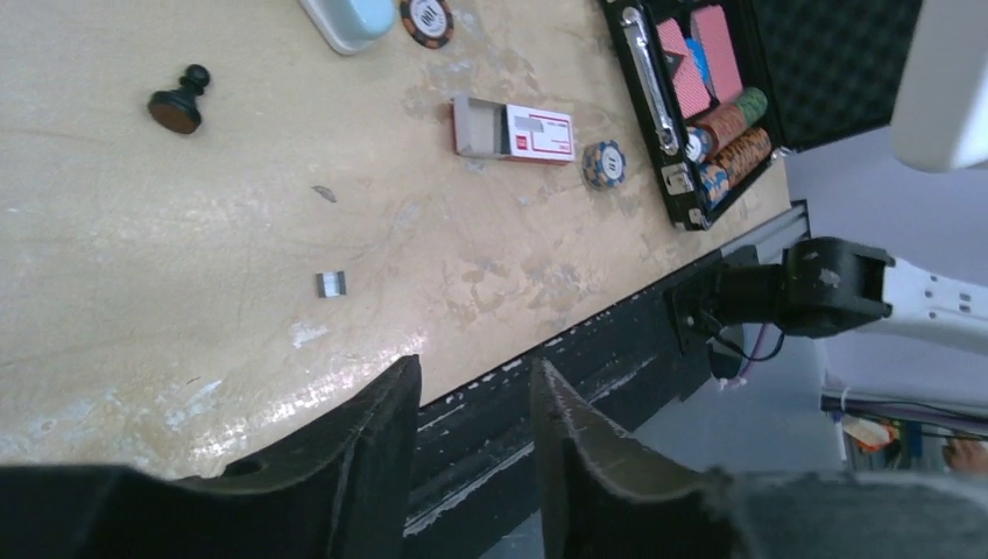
(1) Which sits further from the lens, the box at (502, 131) or the black pawn at (173, 110)?
Solution: The box.
(2) What's the box at (502, 131)'s width?
Solution: 4.0 cm.
(3) Give me the depth of the chip at (433, 29).
Solution: 32.7 cm.
